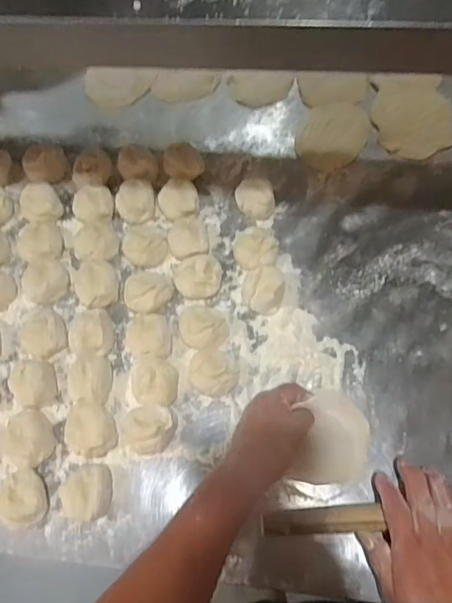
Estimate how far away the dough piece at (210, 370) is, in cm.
52.8
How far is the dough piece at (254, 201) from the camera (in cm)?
60.2
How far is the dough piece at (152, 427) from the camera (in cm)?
49.6
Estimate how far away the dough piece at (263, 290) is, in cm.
54.7
